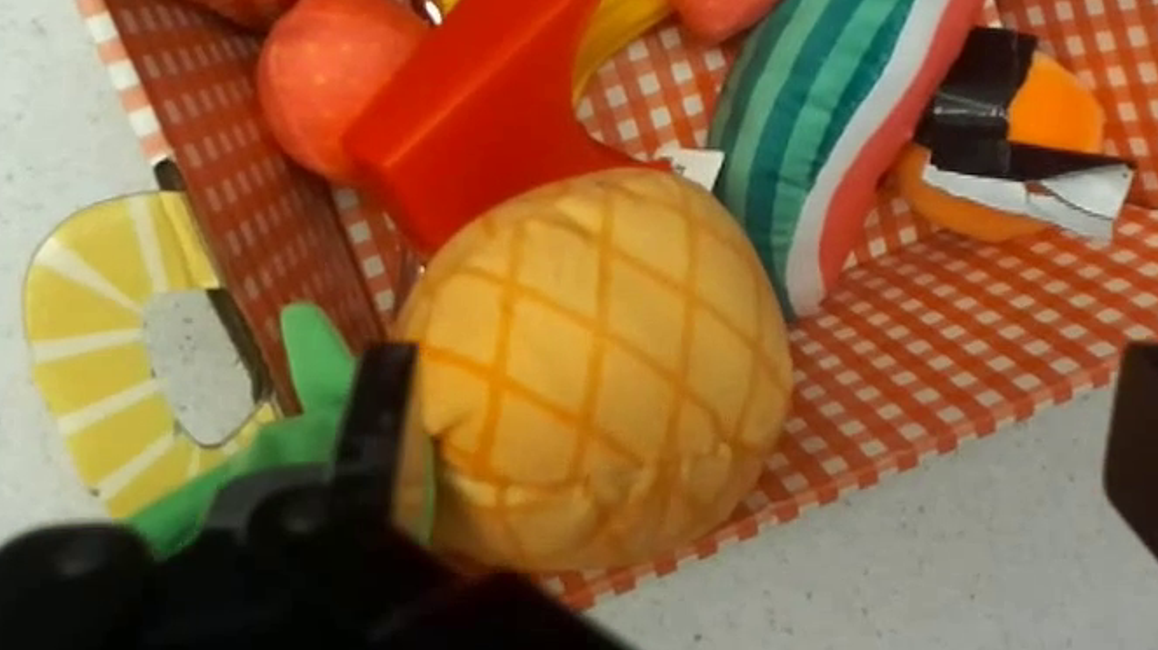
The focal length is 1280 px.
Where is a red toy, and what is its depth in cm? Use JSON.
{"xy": [468, 133], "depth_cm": 30.4}
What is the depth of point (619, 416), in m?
0.26
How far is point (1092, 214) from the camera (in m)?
0.34
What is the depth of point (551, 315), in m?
0.26
